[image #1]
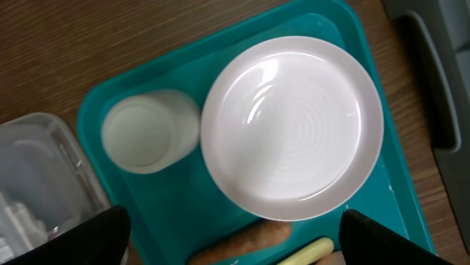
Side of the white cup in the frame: left.
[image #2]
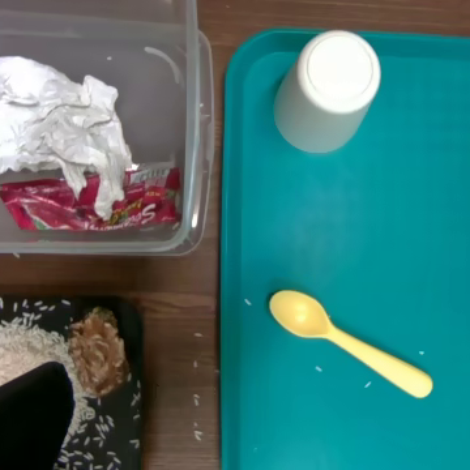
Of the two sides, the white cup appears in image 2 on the right.
